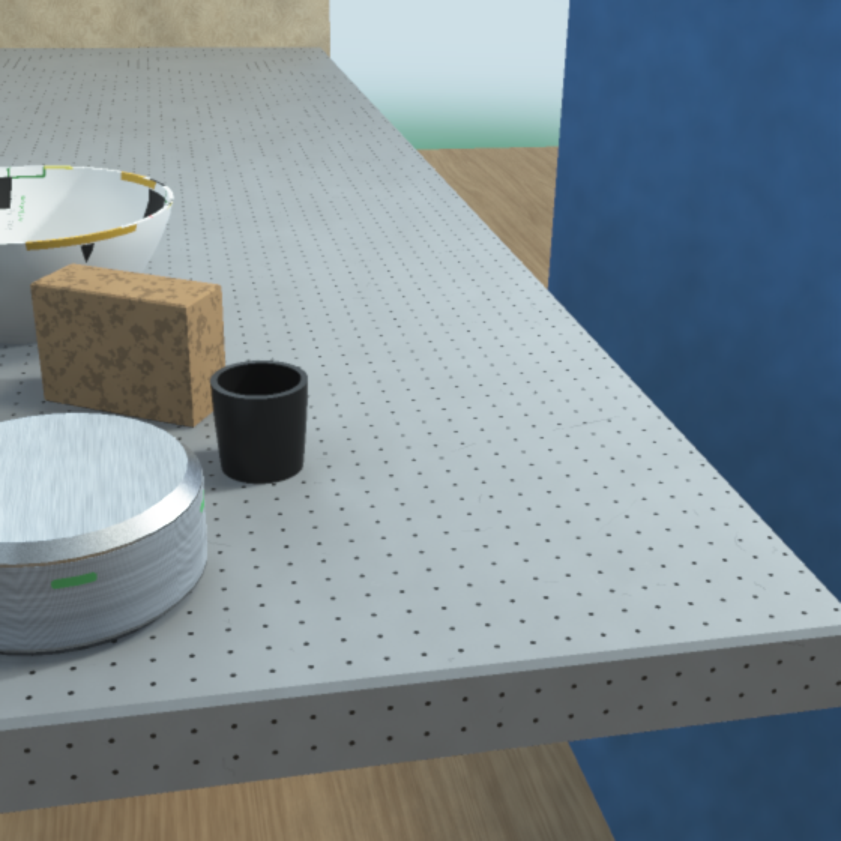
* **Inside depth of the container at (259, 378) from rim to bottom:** 28 mm
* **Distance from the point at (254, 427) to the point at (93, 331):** 88 mm
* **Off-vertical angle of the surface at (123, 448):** 90°
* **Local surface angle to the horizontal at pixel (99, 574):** 90°
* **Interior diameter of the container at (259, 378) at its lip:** 28 mm
